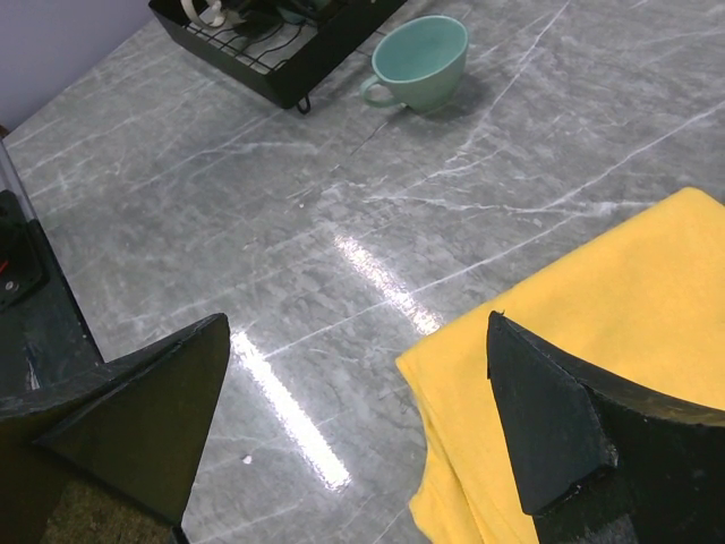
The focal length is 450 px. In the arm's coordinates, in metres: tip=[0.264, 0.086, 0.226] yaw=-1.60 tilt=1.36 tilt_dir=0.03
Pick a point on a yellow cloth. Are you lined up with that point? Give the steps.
Yellow cloth: pixel (632, 303)
Going straight down, the gripper lands at: (436, 415)
Error right in the picture ≈ 0.140 m
Error up in the picture ≈ 0.069 m
Picture right, in the arm's axes = (cos(yaw), sin(yaw)) = (cos(-1.60), sin(-1.60)) = (-0.029, -1.000)
Picture up, in the arm's axes = (-sin(yaw), cos(yaw)) = (1.000, -0.029)
Move = error right * picture right + error up * picture up = 0.140 * (-0.029, -1.000) + 0.069 * (1.000, -0.029) = (0.065, -0.142) m
Goal = tip + move = (0.264, 0.086) + (0.065, -0.142) = (0.329, -0.056) m
Distance to move = sqrt(0.065^2 + (-0.142)^2) = 0.156 m
Lined up (within 0.02 m)? 0.156 >= 0.02, so no
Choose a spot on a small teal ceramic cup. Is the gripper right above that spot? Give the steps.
Small teal ceramic cup: pixel (419, 61)
Going straight down, the gripper lands at: (436, 415)
Error right in the picture ≈ 0.004 m
Error up in the picture ≈ 0.358 m
Picture right, in the arm's axes = (cos(yaw), sin(yaw)) = (cos(-1.60), sin(-1.60)) = (-0.029, -1.000)
Picture up, in the arm's axes = (-sin(yaw), cos(yaw)) = (1.000, -0.029)
Move = error right * picture right + error up * picture up = 0.004 * (-0.029, -1.000) + 0.358 * (1.000, -0.029) = (0.358, -0.014) m
Goal = tip + move = (0.264, 0.086) + (0.358, -0.014) = (0.622, 0.072) m
Distance to move = sqrt(0.358^2 + (-0.014)^2) = 0.358 m
Lined up (within 0.02 m)? 0.358 >= 0.02, so no
